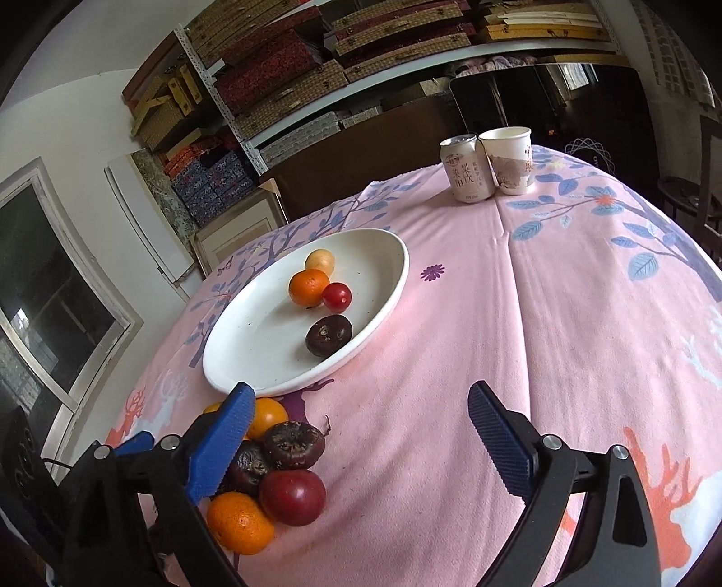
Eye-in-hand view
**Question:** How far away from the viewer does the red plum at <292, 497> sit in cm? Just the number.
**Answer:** 12.5

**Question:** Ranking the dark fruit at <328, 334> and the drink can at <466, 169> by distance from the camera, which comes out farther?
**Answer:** drink can

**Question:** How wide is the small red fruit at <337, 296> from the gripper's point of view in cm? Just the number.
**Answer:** 2.8

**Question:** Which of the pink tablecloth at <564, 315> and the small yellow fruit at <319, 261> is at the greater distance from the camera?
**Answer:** small yellow fruit

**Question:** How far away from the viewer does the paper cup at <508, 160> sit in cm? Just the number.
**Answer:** 27.7

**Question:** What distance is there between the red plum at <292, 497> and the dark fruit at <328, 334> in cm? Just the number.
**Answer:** 13.0

